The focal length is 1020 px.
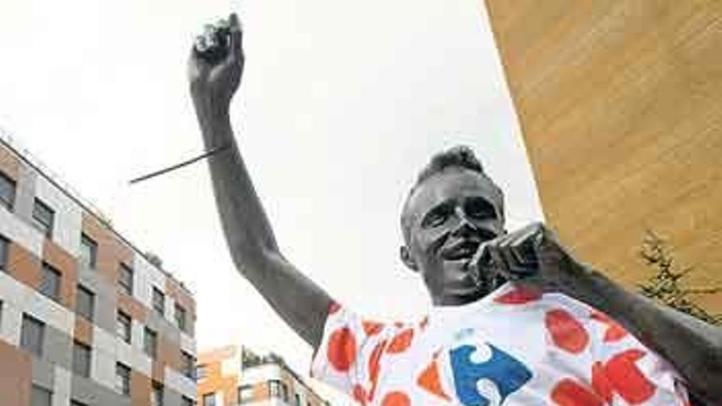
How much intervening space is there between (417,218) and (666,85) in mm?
14950

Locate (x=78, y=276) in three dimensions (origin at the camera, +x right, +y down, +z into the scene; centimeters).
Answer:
(-786, 205, 2834)

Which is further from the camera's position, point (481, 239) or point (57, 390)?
point (57, 390)

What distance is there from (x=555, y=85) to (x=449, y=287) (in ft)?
56.8

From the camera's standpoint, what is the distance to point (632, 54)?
17.4m

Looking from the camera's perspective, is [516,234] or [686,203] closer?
[516,234]

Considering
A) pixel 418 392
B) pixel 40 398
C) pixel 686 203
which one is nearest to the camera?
pixel 418 392

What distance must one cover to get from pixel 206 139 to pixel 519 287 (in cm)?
98

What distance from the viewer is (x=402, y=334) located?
7.93 feet

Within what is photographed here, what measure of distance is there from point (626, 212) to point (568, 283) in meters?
15.1

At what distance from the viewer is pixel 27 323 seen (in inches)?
990

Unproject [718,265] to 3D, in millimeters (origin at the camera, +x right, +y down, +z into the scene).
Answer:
(5102, 890, 14555)

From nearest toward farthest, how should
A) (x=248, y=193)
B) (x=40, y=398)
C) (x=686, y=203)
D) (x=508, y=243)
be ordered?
(x=508, y=243) → (x=248, y=193) → (x=686, y=203) → (x=40, y=398)

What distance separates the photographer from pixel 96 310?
1135 inches

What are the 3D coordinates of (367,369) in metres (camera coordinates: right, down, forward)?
(0.02, 0.39, 2.42)

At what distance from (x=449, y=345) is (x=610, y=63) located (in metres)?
16.5

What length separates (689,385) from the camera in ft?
6.39

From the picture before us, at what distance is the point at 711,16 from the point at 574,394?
49.8 feet

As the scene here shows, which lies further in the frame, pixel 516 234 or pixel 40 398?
pixel 40 398

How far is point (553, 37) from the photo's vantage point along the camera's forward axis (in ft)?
64.0

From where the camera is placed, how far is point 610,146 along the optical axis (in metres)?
17.4

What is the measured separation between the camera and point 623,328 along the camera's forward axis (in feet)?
6.64

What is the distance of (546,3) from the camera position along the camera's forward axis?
1992cm
